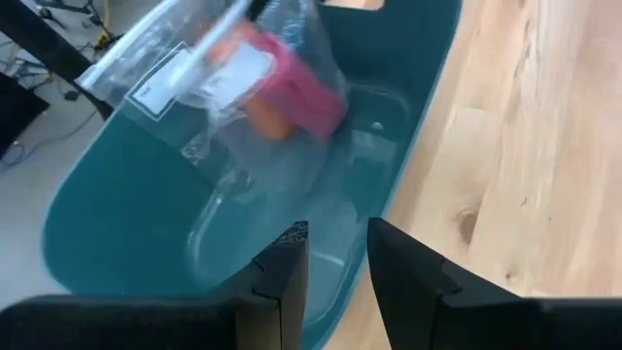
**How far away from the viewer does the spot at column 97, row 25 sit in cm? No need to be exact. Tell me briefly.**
About 226 cm.

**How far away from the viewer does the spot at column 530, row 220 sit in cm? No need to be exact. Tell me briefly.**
About 23 cm.

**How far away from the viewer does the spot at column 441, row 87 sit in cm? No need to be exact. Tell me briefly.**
About 30 cm.

